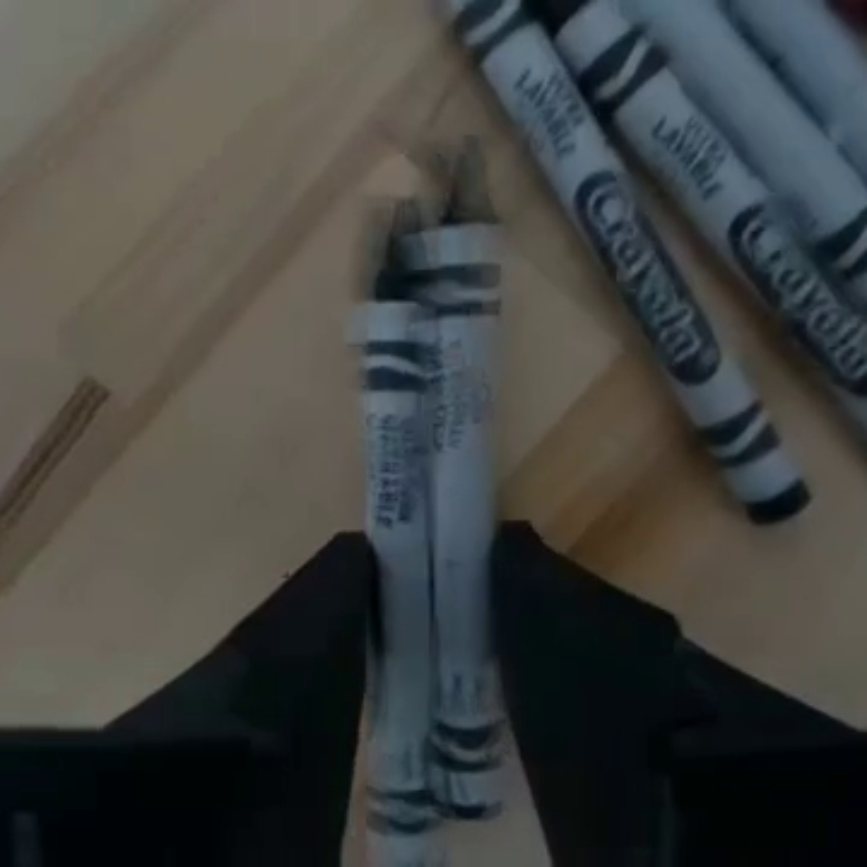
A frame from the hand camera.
**Where's the grey crayon located at <851, 227> relative to the claw, left or right?**
right

